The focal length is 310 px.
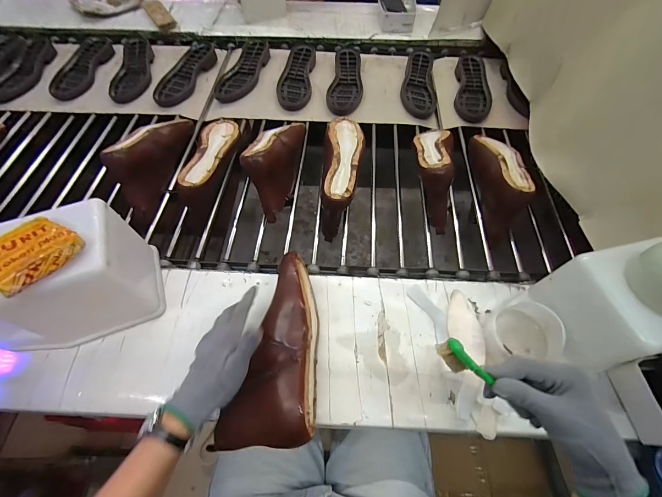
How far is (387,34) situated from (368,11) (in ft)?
0.380

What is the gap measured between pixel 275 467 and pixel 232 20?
4.258 feet

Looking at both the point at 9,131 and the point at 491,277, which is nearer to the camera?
the point at 491,277

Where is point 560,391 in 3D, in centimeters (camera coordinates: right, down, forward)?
(21.7, 13.5, 29.2)

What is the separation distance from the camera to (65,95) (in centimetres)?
88.7

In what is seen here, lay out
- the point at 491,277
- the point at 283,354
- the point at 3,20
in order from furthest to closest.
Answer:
the point at 3,20 > the point at 491,277 > the point at 283,354

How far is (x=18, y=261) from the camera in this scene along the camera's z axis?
360 millimetres

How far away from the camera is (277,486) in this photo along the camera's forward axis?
1.552ft

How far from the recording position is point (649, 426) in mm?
425

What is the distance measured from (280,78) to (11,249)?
0.775m

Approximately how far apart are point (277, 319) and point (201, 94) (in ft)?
2.617

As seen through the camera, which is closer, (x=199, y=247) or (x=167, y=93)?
(x=199, y=247)

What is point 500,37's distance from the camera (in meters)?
0.899

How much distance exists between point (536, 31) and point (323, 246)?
741 mm

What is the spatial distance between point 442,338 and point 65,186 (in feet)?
2.899

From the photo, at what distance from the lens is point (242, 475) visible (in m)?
0.481

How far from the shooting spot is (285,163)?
668mm

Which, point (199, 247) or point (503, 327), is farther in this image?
point (199, 247)

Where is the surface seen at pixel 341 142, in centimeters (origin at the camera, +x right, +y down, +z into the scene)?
(2.3, -23.6, 68.5)

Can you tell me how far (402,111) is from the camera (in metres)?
0.853

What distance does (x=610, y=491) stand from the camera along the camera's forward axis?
26.8 centimetres

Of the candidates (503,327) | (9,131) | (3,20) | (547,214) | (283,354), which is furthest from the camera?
(3,20)

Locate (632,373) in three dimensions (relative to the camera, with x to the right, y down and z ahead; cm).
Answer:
(43.2, 18.0, 44.4)
